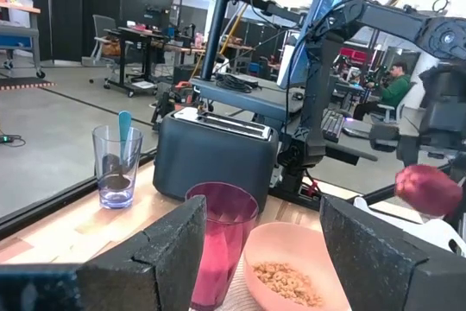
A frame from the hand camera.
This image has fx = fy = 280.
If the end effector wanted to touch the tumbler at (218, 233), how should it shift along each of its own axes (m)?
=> 0.033 metres left; 0.129 metres down; 0.167 metres forward
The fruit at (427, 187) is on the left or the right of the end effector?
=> right
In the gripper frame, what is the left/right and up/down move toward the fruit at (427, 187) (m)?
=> 0.221 metres right; 0.095 metres down
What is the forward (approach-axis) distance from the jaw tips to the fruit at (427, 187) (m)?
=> 0.212 metres
